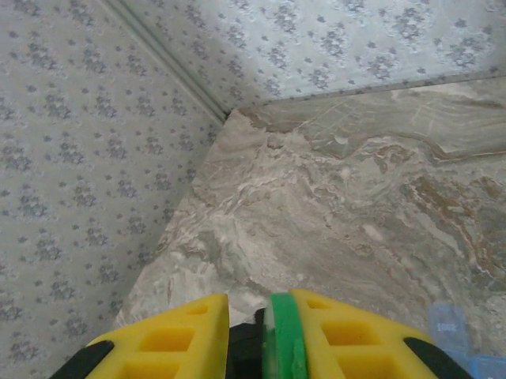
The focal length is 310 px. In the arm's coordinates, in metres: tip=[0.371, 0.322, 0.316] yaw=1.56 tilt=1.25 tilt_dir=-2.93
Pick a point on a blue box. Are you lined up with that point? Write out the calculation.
Blue box: at (448, 332)
Where the gripper would land if lowered straight down: below the picture
Offset right in the picture ≈ 0.030 m
Offset up in the picture ≈ 0.053 m
Picture right, in the arm's axes = (cos(yaw), sin(yaw)) = (cos(1.56), sin(1.56)) = (0.011, 1.000)
Picture up, in the arm's axes = (-sin(yaw), cos(yaw)) = (-1.000, 0.011)
Move = offset right × picture right + offset up × picture up = 0.030 × (0.011, 1.000) + 0.053 × (-1.000, 0.011) = (-0.053, 0.031) m
Target = tip + move = (0.371, 0.322) + (-0.053, 0.031) = (0.318, 0.353) m
Length of the move = √((-0.053)² + 0.031²) = 0.061 m
Lined up (within 0.02 m)? 0.061 ≥ 0.02, so no
